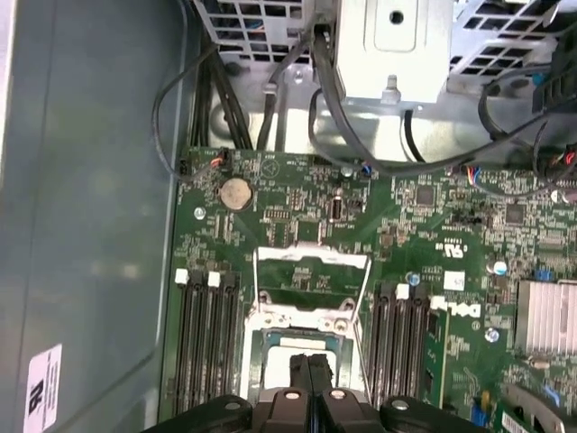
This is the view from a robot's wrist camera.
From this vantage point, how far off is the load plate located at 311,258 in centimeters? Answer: 23.3 centimeters or so.
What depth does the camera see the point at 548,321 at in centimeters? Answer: Somewhere near 21.7 centimeters.
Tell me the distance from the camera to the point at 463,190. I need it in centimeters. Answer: Depth: 23.1 centimeters.
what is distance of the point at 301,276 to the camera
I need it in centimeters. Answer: It's roughly 23.3 centimeters from the lens.
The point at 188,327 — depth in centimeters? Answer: Its depth is about 23.2 centimeters.
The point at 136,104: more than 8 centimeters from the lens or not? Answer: yes
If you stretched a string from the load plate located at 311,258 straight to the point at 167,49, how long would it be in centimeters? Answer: Estimated: 15.5 centimeters.
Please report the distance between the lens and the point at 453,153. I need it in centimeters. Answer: I'd say 24.5 centimeters.
